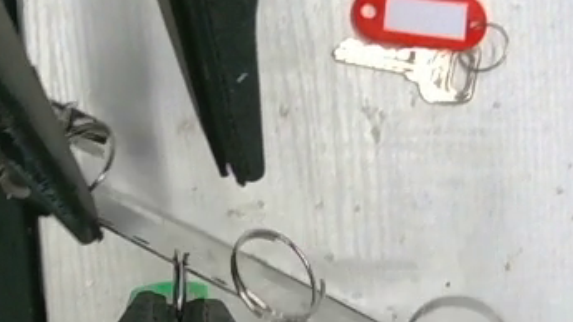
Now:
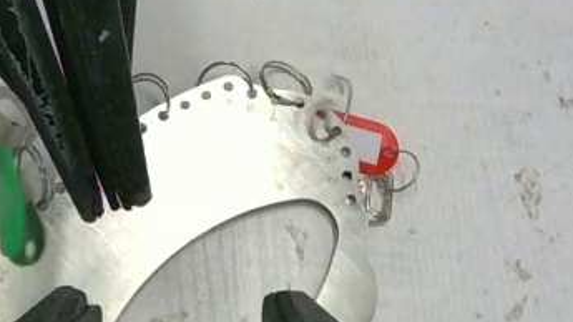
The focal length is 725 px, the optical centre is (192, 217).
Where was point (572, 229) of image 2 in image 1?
out of view
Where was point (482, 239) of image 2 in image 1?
out of view
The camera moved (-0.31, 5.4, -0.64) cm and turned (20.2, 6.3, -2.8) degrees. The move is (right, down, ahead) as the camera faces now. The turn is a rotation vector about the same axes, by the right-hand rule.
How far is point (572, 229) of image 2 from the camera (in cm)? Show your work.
In image 1: out of view, so can't triangulate
Estimated depth ≈ 28.8 cm
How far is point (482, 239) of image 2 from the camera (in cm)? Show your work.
In image 1: out of view, so can't triangulate
Estimated depth ≈ 28.3 cm
